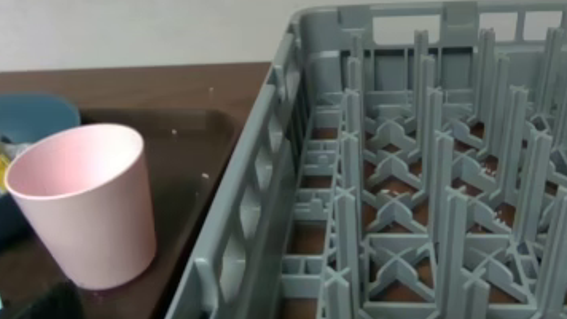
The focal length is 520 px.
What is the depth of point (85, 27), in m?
0.62
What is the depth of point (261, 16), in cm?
60.2
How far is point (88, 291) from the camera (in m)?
0.32
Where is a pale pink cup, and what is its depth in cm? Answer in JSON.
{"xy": [80, 174], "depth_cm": 33.3}
